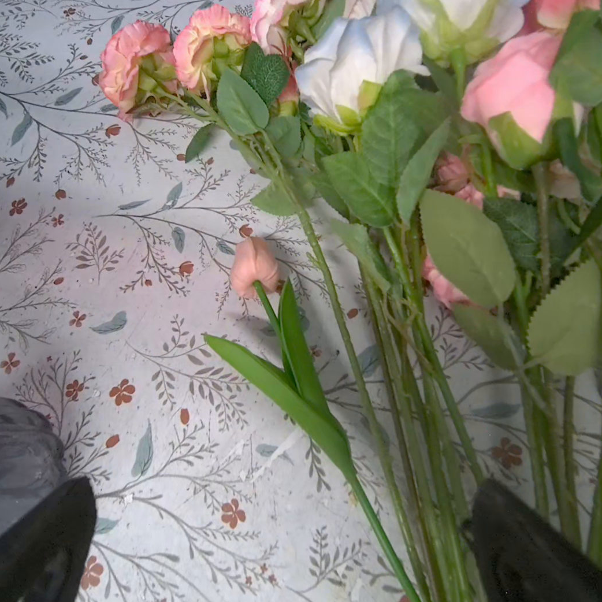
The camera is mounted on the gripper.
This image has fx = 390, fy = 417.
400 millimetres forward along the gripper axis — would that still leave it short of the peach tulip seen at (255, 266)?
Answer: No.
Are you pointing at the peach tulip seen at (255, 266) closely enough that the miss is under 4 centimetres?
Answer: Yes.
